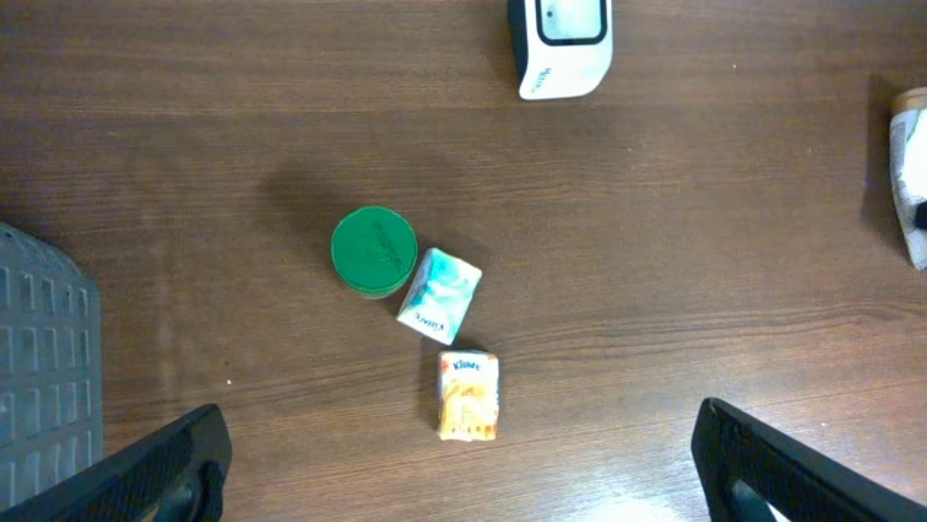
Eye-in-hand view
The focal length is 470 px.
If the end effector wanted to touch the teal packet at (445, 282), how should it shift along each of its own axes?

1.7 cm left / 12.9 cm down / 29.9 cm forward

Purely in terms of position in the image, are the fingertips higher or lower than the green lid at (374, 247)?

lower

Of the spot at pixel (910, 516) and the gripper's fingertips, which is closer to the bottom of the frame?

the spot at pixel (910, 516)

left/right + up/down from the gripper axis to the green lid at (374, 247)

6.9 cm left / 7.7 cm down

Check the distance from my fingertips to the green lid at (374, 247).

approximately 28.0 cm

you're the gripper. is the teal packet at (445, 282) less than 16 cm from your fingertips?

no

